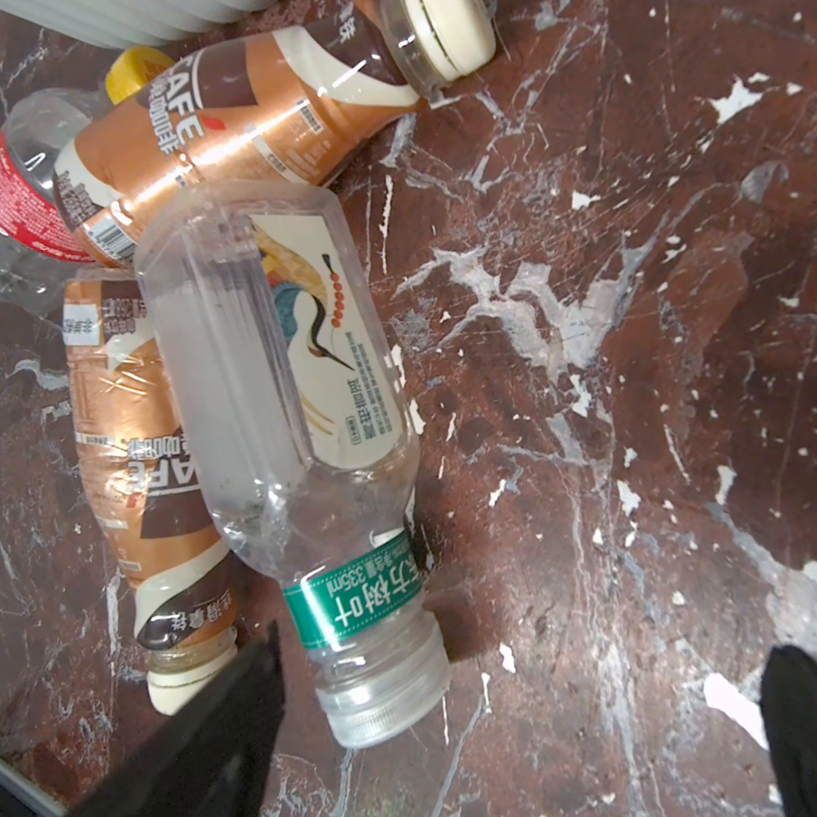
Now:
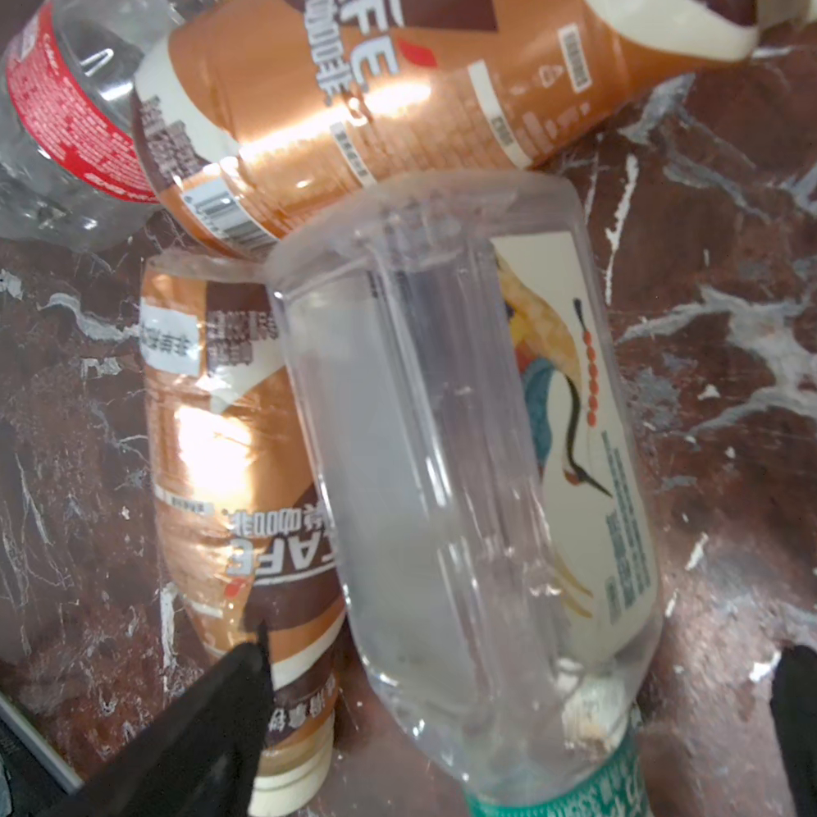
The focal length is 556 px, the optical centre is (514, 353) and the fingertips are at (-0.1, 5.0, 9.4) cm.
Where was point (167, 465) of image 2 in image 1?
[82, 414]
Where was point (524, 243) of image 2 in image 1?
[278, 218]
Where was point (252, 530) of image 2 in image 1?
[143, 453]
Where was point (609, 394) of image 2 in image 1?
[356, 313]
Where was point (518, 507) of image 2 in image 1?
[272, 364]
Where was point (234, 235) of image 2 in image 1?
[124, 255]
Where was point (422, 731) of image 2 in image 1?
[250, 549]
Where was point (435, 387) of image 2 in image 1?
[217, 298]
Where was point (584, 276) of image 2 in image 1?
[335, 243]
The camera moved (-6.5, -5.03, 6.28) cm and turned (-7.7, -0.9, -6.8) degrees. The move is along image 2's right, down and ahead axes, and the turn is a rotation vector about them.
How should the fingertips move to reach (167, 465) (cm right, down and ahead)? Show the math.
Match in image 1: (82, 414)
Lens distortion: small
Without the rotation = (82, 414) rotated by (7.7, 0.9, 6.8) degrees = (96, 289)
Shift in y = 289 - 465 = -176 px
Pixels from centre = 289 - 353 = -64 px
Depth = (focal length × move down - pixels from centre × move ahead) / shift = (556 × (-5.03) - (-64) × 6.28) / (-176) = (-2796.68 - (-401.92)) / (-176) = -2394.76 / (-176) = 13.6 cm
Right of the camera ≈ -8.5 cm
Down from the camera ≈ 2.5 cm
Offset = (right, down, depth) - fingertips = (-8.5, 2.5, 13.6) - (-0.1, 5.0, 9.4) = (-8.4, -2.5, 4.2) cm
Between the fingers? no
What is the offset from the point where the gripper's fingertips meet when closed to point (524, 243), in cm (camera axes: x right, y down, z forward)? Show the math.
Match in image 1: (278, 218)
Lens distortion: small
Without the rotation = (278, 218) rotated by (7.7, 0.9, 6.8) degrees = (300, 109)
Shift in x = 300 - 524 = -224 px
Pixels from centre = 300 - 514 = -214 px
Depth = (focal length × move right - pixels from centre × move ahead) / shift = (556 × (-6.5) - (-214) × 6.28) / (-224) = (-3614 - (-1343.92)) / (-224) = -2270.08 / (-224) = 10.1 cm
Right of the camera = (x - centre x) × depth / focal length = (524 - 514) × 10.1 / 556 = 0.2 cm
Down from the camera = (y - centre y) × depth / focal length = (243 - 353) × 10.1 / 556 = -2.0 cm
Offset = (right, down, depth) - fingertips = (0.2, -2.0, 10.1) - (-0.1, 5.0, 9.4) = (0.3, -7.0, 0.7) cm
Between the fingers? no
